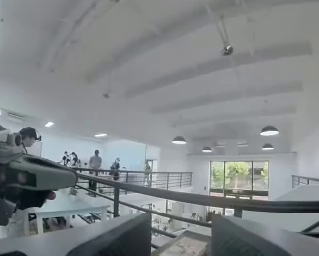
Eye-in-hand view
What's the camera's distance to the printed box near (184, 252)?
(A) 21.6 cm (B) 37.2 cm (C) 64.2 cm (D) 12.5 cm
C
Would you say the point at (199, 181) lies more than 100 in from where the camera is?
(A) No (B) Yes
B
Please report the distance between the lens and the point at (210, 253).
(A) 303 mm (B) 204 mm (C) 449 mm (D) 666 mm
D
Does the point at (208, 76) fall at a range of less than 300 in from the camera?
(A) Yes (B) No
A
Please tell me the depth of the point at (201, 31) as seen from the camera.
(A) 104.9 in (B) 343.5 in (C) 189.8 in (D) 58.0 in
A
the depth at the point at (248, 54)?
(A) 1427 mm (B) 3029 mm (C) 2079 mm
B
